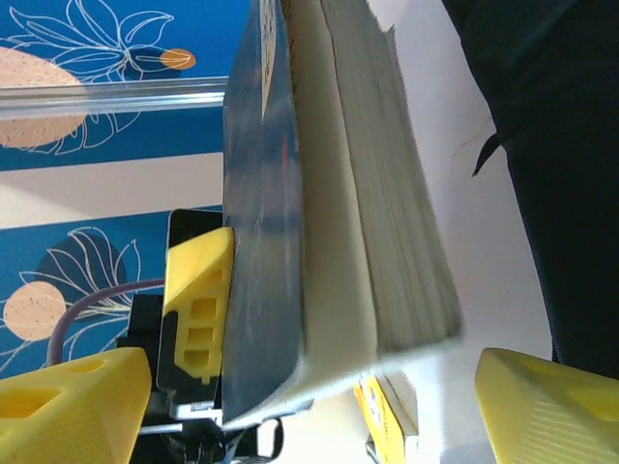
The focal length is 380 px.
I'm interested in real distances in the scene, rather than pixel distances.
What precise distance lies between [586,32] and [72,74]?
0.77 meters

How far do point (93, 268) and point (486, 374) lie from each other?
74.2 centimetres

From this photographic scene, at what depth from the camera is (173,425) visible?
0.18 metres

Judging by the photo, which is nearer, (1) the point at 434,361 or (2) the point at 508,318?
(2) the point at 508,318

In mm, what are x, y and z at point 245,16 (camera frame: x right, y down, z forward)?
(-96, -336, 591)

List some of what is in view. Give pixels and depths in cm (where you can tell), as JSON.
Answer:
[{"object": "book", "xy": [319, 193]}, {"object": "backpack", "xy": [561, 146], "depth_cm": 17.9}]

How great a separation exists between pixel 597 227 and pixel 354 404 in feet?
2.14

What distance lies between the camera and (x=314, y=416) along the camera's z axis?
709 millimetres

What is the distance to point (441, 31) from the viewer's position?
323 mm

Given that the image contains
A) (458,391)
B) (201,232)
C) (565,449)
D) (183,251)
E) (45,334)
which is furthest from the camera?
(45,334)

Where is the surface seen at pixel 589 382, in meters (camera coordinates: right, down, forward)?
(0.054, 0.029, 0.072)

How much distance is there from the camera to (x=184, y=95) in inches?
29.33

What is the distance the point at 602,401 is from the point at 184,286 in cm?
12.8

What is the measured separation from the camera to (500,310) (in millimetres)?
289

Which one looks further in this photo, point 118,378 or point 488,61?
point 488,61

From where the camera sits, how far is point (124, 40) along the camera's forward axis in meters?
0.61

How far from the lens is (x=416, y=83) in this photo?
37.7cm

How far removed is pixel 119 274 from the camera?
0.69 meters
